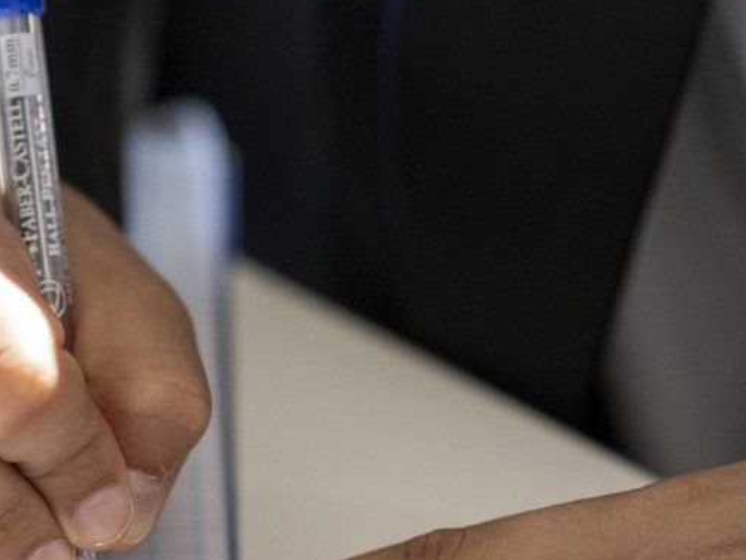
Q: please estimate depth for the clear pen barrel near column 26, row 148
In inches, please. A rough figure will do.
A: 13
